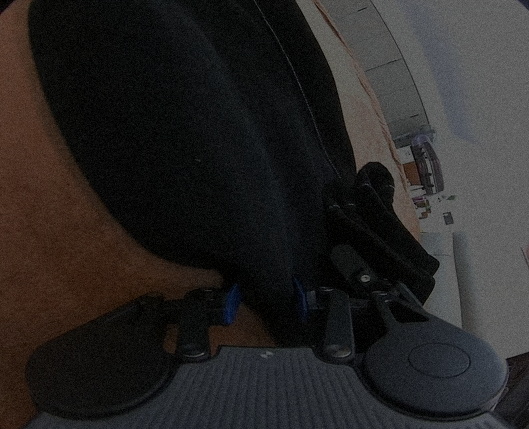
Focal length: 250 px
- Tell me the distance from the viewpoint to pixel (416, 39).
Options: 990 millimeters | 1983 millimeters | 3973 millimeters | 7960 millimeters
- 1983 millimeters
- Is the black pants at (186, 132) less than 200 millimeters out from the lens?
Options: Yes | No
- Yes
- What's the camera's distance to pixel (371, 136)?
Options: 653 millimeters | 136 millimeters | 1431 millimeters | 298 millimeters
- 653 millimeters
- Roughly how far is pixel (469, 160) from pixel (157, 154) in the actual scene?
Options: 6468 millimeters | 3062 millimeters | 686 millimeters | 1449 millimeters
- 3062 millimeters
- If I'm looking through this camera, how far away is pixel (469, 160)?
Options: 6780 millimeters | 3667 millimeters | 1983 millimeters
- 1983 millimeters
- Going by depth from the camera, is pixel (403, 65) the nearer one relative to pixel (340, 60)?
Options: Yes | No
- No
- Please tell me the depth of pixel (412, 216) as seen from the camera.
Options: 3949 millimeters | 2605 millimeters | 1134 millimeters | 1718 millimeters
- 1134 millimeters
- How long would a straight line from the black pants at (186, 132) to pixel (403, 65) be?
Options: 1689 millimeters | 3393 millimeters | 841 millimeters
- 3393 millimeters
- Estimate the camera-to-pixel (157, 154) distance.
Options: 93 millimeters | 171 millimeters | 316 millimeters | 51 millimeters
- 93 millimeters
